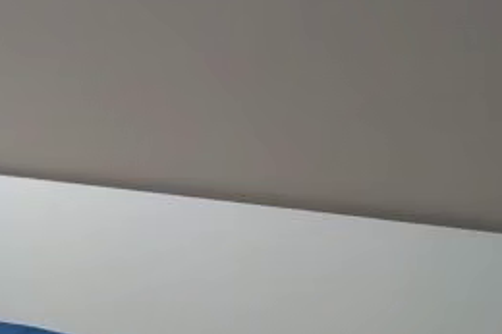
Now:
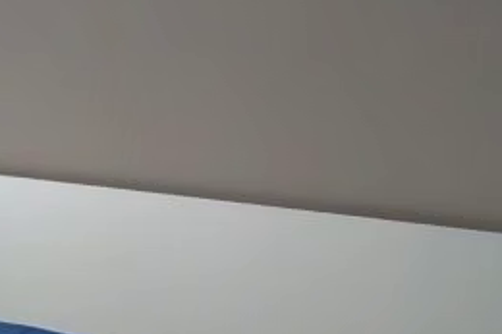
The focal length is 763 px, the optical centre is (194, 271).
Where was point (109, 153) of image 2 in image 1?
[108, 153]
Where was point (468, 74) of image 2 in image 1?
[467, 75]
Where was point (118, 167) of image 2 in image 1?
[118, 167]
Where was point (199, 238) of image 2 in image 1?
[199, 238]
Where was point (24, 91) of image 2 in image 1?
[23, 91]
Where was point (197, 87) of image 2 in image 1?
[197, 88]
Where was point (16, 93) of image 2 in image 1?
[15, 93]
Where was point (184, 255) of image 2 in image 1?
[183, 256]
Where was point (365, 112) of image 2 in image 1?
[365, 113]
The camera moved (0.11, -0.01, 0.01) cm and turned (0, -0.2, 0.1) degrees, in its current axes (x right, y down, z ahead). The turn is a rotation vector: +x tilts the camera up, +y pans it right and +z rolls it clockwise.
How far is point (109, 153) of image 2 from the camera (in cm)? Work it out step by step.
Match in image 1: (108, 153)
Lens distortion: small
Without the rotation = (108, 153) rotated by (0, 0.2, -0.1) degrees = (110, 153)
Disparity in x = 110 − 109 = 1 px, too small to triangulate
Depth ≈ 56.6 cm
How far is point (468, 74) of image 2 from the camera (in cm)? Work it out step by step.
Match in image 1: (467, 75)
Lens distortion: small
Without the rotation = (467, 75) rotated by (0, 0.2, -0.1) degrees = (470, 74)
Disparity in x = 470 − 468 = 2 px, too small to triangulate
Depth ≈ 46.5 cm
